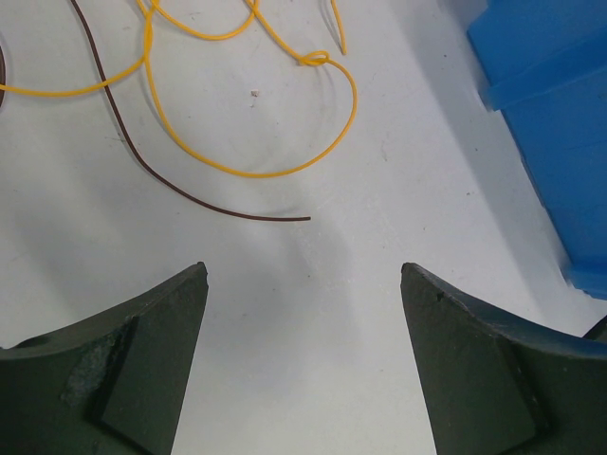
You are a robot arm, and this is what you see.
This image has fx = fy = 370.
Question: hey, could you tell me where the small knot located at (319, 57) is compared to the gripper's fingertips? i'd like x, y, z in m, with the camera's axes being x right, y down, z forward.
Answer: (0.009, -0.114, 0.056)

